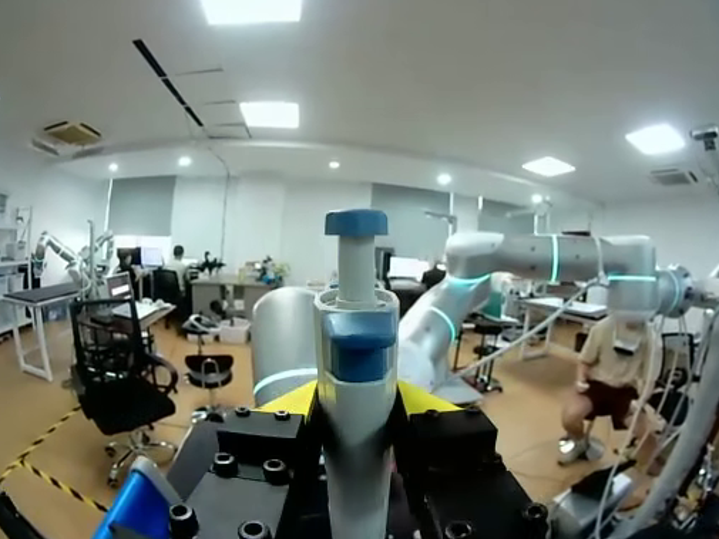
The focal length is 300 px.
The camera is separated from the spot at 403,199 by 5.617 meters.
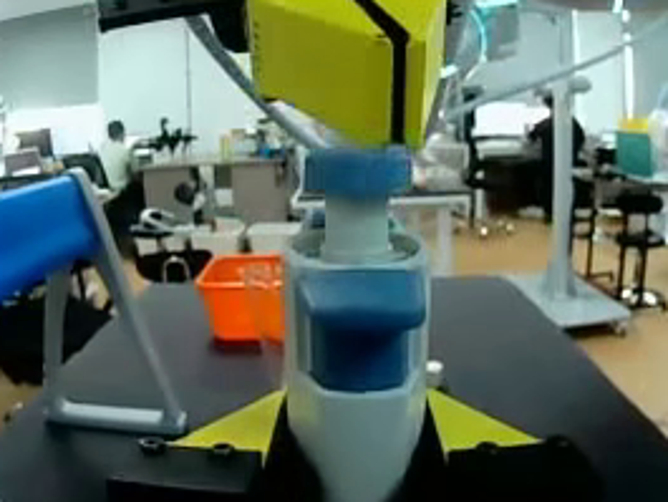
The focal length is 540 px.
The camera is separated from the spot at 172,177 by 4.070 meters.
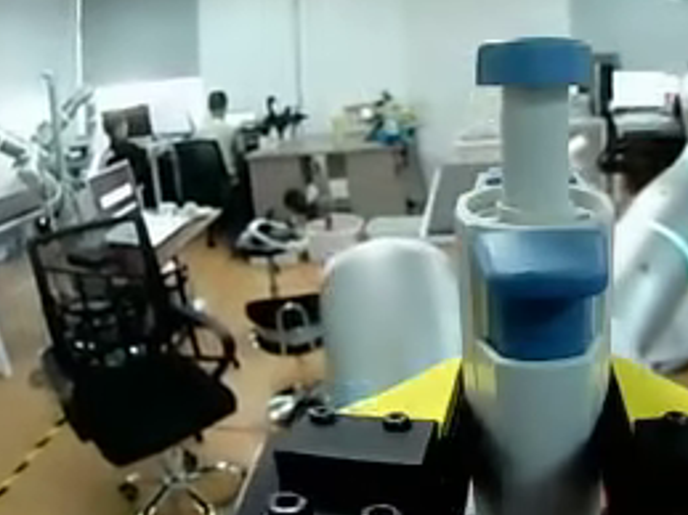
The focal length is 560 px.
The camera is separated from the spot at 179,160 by 4.732 meters.
